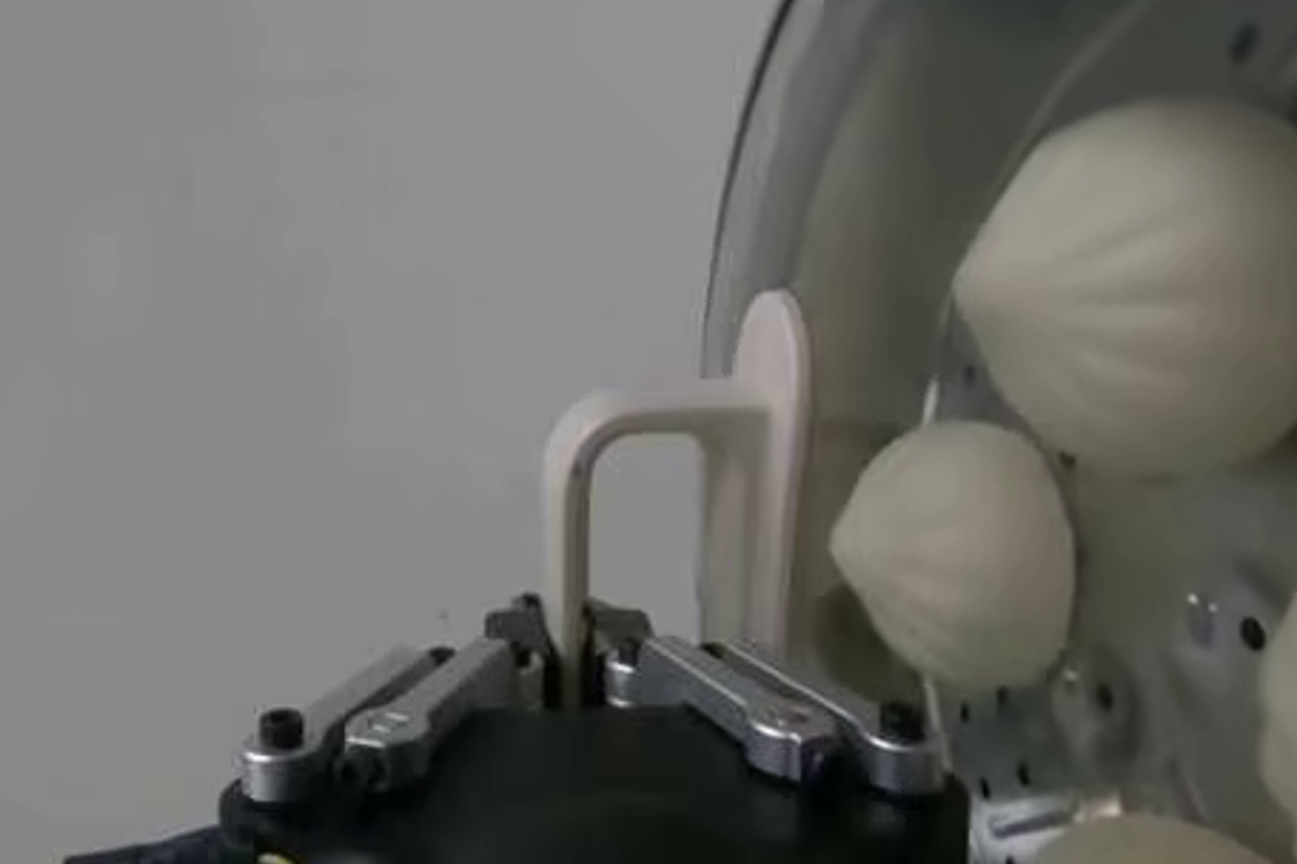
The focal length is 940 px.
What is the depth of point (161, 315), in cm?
49.2
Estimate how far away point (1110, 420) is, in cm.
18.8
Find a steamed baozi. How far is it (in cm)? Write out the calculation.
Position in the image: (1155, 280)
Opposite edges: (1066, 452), (1268, 114)
Span in the image = √((1268 - 1066)² + (452 - 114)²) = 394 px
Physical span ≈ 7.4 cm
Depth = focal length × physical span / span in the image = 940 × 7.4 / 394 = 17.7 cm
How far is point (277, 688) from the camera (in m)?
0.527
